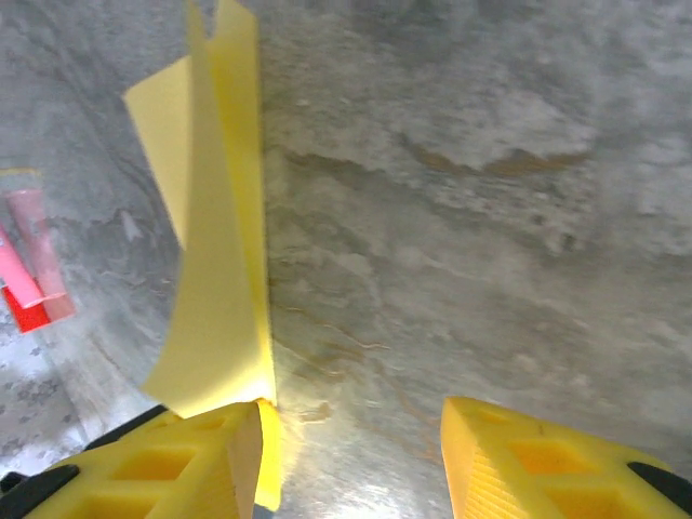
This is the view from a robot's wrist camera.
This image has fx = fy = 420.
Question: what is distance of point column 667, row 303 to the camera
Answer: 7.3 cm

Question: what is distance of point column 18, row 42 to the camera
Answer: 25.5 cm

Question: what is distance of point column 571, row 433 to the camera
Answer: 7.2 cm

